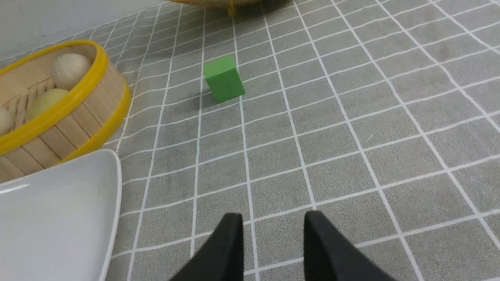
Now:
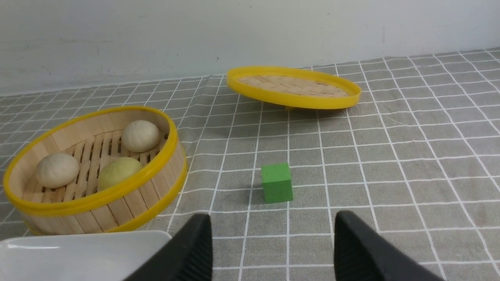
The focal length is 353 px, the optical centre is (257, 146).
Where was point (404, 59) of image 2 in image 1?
out of view
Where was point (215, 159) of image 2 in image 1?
[159, 79]
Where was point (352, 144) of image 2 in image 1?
[302, 28]
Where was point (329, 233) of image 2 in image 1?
[286, 111]
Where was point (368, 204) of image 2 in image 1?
[324, 75]
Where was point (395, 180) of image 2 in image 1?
[350, 46]
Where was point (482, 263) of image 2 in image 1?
[448, 92]
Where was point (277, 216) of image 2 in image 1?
[230, 111]
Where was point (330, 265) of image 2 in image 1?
[290, 137]
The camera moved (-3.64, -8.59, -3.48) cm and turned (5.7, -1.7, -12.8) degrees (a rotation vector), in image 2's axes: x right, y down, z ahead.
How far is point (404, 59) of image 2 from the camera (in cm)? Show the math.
Same point in image 1: out of view, so can't triangulate
Depth by eye: about 70.0 cm
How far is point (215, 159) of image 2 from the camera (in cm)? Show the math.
Same point in image 1: (159, 79)
Lens distortion: small
With the camera's turn undone = (159, 79) rotated by (-5.7, 1.7, 12.8) degrees = (185, 97)
Disparity in y = 97 - 159 = -62 px
Pixels from centre = 97 - 146 = -49 px
Depth = (focal length * move down - pixels from centre * move ahead) / disparity = (353 * (-8.59) - (-49) * (-3.48)) / (-62) = (-3032.27 - 170.52) / (-62) = -3202.79 / (-62) = 51.7 cm
